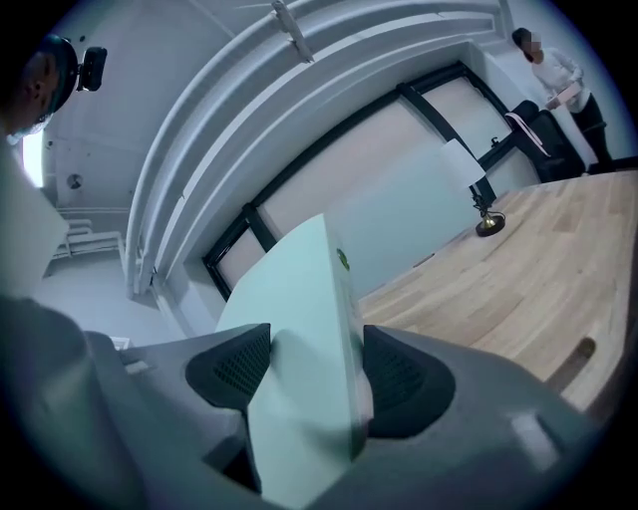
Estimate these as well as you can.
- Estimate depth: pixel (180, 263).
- Pixel (180, 263) sits about 51.2 in away.
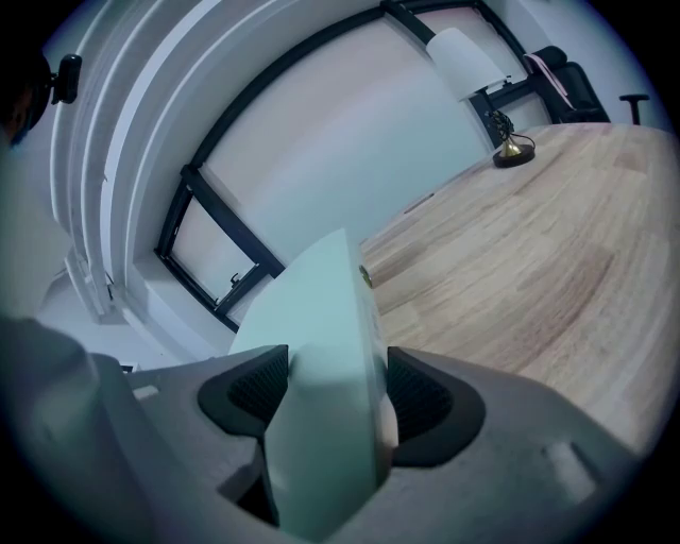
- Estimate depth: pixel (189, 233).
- Pixel (189, 233) sits about 38.1 in away.
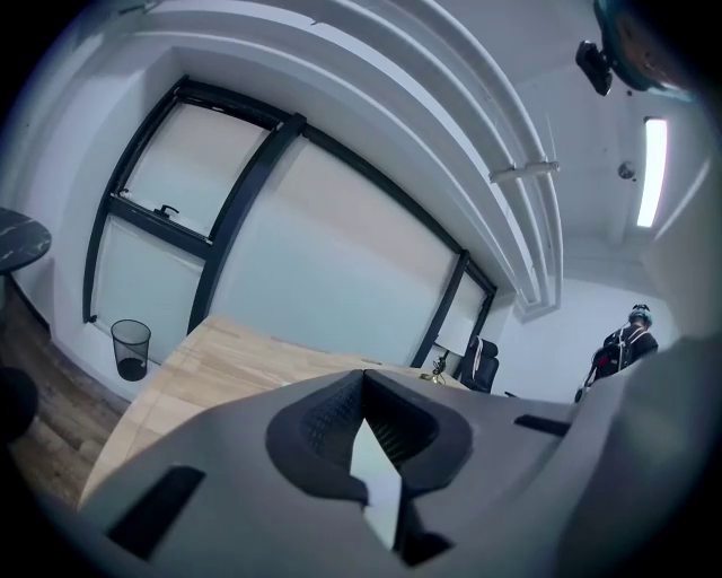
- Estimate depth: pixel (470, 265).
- Pixel (470, 265) sits about 56.4 in away.
